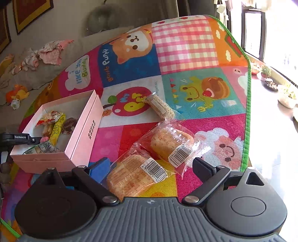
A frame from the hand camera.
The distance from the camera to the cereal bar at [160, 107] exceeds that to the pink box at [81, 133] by three inches.
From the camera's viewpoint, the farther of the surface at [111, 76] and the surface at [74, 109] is the surface at [111, 76].
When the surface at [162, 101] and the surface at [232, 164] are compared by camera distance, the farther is the surface at [162, 101].
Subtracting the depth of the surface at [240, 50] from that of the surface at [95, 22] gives twenty inches.
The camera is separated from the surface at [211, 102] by thirteen inches.
